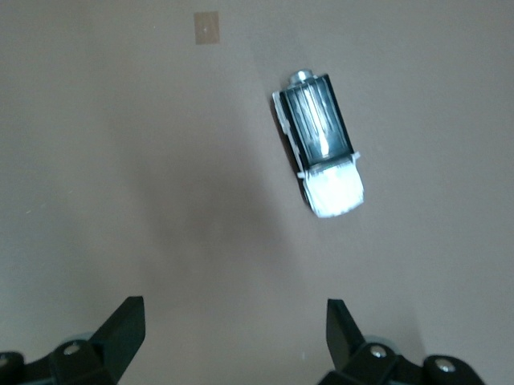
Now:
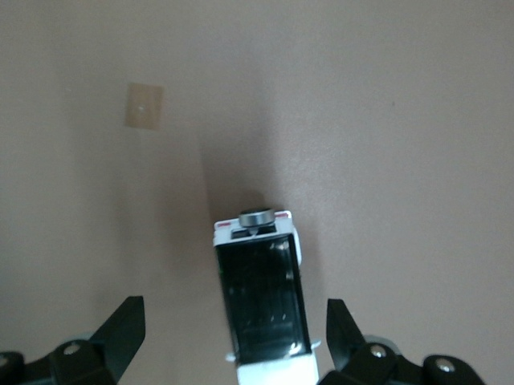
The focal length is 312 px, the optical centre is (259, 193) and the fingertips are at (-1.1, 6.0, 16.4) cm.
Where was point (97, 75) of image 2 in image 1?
[171, 12]
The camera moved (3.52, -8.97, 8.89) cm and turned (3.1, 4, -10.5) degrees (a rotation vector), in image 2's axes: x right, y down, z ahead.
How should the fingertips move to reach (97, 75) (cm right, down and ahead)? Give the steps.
Same point in image 1: (171, 12)
Lens distortion: small
Without the rotation = (171, 12) rotated by (-3.1, -4, 10.5) degrees = (183, 16)
Shift in x = 183 - 97 = 86 px
Pixels from centre = 183 - 259 = -76 px
Depth = (focal length * move right - pixels from centre * move ahead) / shift = (312 * 3.52 - (-76) * 8.89) / 86 = (1098.24 - (-675.64)) / 86 = 1773.88 / 86 = 20.6 cm
Right of the camera = (x - centre x) * depth / focal length = (97 - 259) * 20.6 / 312 = -10.7 cm
Down from the camera = (y - centre y) * depth / focal length = (75 - 193) * 20.6 / 312 = -7.8 cm
From the fingertips = (right, down, depth) - fingertips = (-10.7, -7.8, 20.6) - (-1.1, 6.0, 16.4) = (-9.6, -13.8, 4.2) cm
Between the fingers? no
